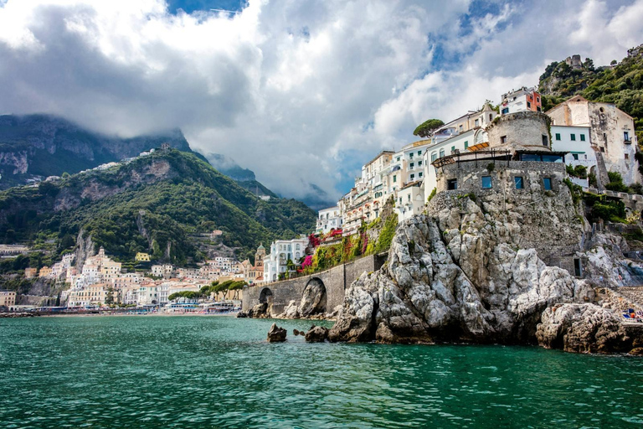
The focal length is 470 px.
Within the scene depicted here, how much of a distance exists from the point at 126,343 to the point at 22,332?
2690 centimetres

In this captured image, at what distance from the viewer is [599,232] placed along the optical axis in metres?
41.4

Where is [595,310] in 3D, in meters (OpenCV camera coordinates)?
(17.74, 6.20, 30.09)

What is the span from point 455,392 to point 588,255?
2612 centimetres

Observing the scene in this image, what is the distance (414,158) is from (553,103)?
2446 cm

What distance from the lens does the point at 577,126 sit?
50.0 meters

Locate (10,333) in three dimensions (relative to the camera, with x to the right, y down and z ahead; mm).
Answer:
(-37955, 14457, 56750)

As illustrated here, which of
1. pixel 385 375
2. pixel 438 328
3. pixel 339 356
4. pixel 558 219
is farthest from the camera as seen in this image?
pixel 558 219

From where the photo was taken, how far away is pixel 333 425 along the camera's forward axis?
47.8 ft

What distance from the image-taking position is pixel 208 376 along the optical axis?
76.4 feet

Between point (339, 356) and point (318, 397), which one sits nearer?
point (318, 397)

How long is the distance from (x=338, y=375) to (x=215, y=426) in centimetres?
888

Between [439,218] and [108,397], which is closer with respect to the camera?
[108,397]

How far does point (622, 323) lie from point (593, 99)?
63147 mm

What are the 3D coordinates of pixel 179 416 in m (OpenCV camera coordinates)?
(-4.80, 6.84, 15.73)

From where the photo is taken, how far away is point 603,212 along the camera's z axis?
4409cm

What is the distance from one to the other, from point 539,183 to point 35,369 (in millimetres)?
40445

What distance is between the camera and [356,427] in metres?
14.3

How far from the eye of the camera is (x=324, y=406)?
1678 centimetres

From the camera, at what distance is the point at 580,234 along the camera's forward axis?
4038 centimetres

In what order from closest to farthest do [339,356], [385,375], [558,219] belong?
[385,375] → [339,356] → [558,219]

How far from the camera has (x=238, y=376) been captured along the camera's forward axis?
75.7ft

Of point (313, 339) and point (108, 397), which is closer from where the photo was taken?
point (108, 397)
